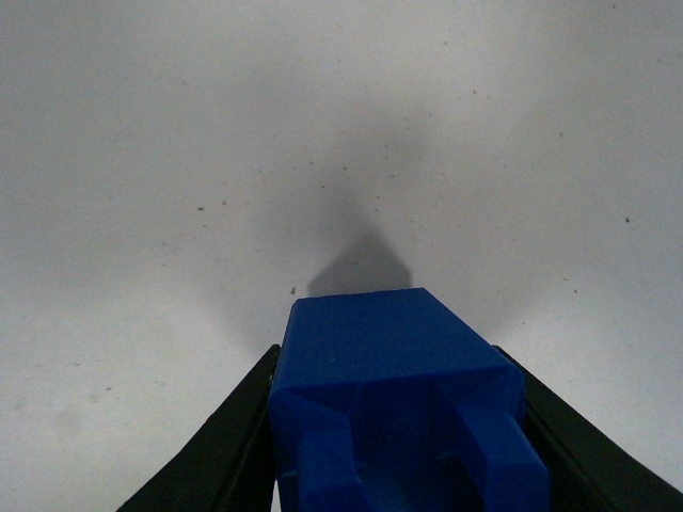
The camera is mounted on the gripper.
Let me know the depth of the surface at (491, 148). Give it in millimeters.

142 millimeters.

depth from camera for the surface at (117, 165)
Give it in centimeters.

13.5 centimeters.

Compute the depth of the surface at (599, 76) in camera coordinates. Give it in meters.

0.142 meters.

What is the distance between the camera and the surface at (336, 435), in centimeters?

6.8 centimeters.

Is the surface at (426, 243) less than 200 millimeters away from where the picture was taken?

Yes.

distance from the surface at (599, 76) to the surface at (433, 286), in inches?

3.6 inches.

